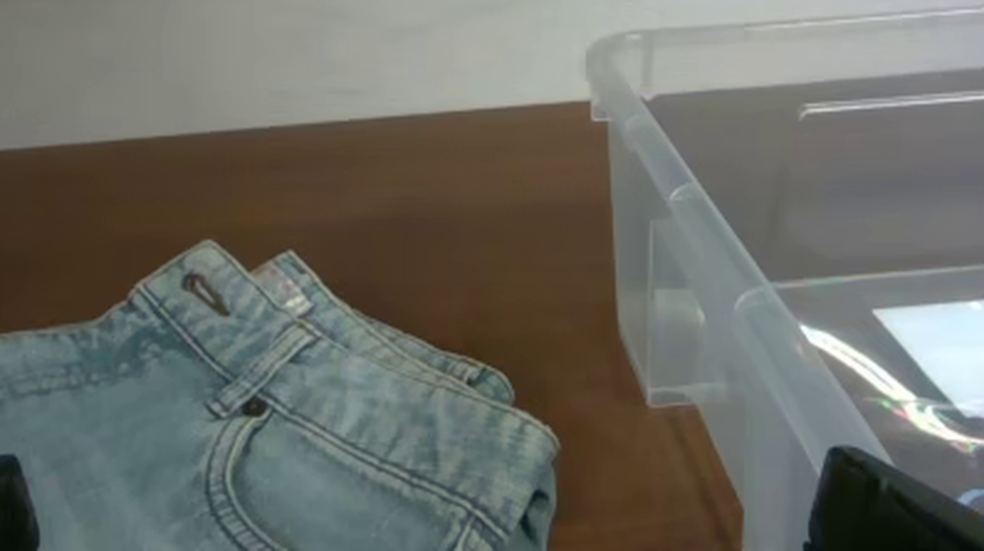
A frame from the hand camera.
fingertips to the container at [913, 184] along approach axis	27.4 centimetres
lateral correction for the container	right
